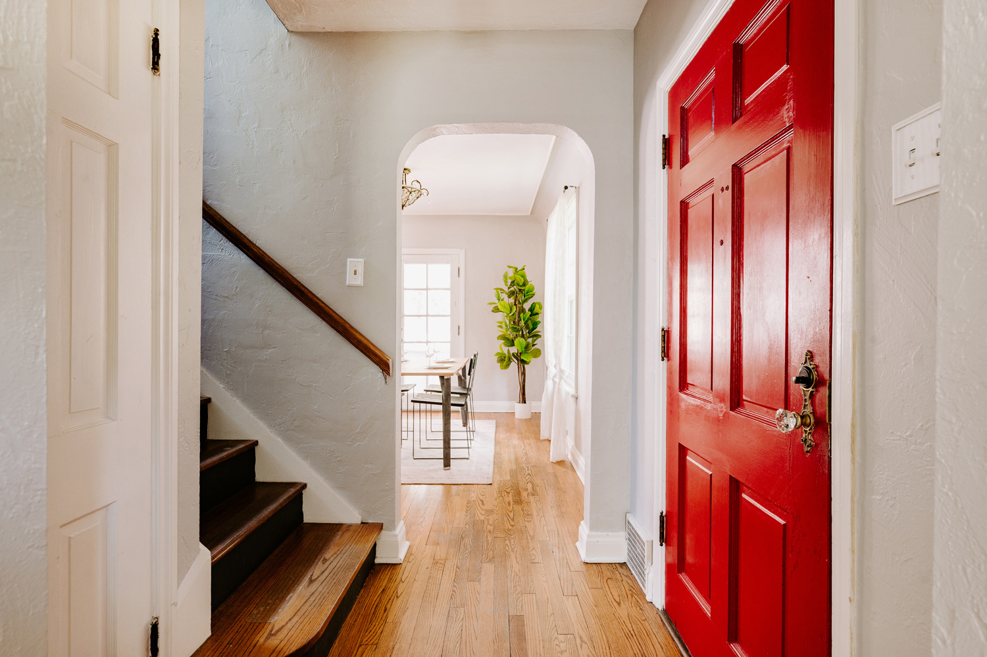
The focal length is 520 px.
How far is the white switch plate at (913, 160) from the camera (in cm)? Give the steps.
Endpoints: (938, 102), (893, 204)
Actual size ~ 17.1 cm
Size in the image = sqrt((938 - 893)**2 + (204 - 102)**2) = 111 px
Depth = focal length * actual size / size in the image = 520 * 17.1 / 111 = 80.1 cm
